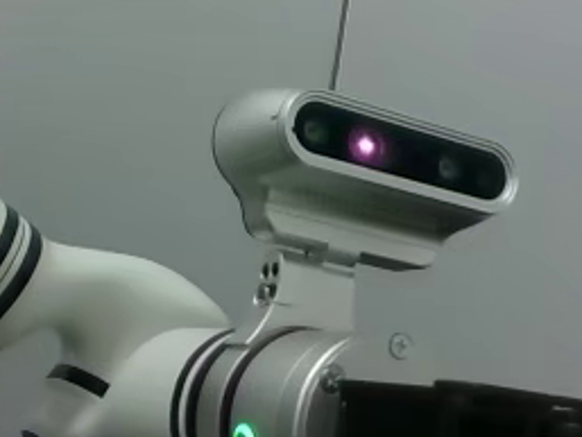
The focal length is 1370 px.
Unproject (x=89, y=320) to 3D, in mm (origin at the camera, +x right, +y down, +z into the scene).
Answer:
(-68, 35, 463)

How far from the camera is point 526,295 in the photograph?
2.526 feet

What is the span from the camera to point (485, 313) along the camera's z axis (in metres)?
0.77

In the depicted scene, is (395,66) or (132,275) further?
(395,66)

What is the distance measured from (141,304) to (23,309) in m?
0.04

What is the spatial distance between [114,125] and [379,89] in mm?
144

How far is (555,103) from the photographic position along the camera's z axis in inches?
29.71

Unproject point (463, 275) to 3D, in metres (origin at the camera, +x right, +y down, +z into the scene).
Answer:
(0.096, 0.032, 0.764)

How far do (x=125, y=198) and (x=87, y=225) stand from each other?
0.03 meters

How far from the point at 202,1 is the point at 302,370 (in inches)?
14.85

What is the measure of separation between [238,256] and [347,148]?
34.4 cm

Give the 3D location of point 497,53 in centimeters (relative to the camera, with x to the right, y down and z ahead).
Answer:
(11.2, -9.0, 74.6)

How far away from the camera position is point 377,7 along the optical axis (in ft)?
2.40

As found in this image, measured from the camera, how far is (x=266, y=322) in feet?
1.38

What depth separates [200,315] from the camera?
0.47 meters

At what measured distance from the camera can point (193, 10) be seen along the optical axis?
72.1cm

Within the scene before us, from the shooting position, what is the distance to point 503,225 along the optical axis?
2.501ft

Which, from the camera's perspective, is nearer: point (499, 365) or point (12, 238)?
point (12, 238)

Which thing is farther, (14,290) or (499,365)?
(499,365)

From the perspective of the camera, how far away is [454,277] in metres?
0.76

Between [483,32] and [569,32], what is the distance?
0.157ft
